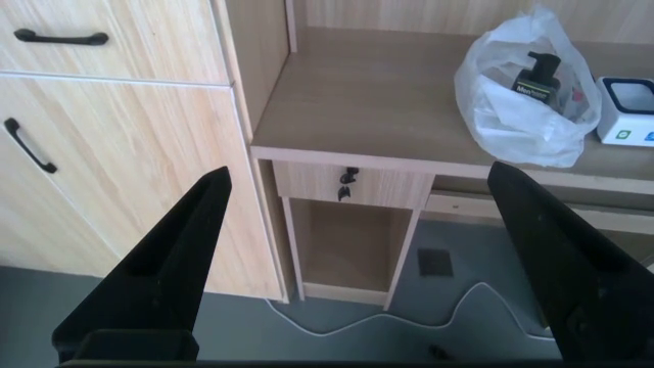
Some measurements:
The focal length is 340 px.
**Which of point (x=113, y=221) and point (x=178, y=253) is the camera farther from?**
Point (x=113, y=221)

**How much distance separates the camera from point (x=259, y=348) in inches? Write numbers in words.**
Thirty-five inches

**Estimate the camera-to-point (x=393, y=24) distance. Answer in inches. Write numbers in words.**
Twenty-nine inches

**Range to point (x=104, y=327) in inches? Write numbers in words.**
Three inches

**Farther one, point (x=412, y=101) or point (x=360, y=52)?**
Point (x=360, y=52)

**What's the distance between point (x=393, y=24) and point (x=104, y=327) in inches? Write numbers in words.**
Thirty-one inches

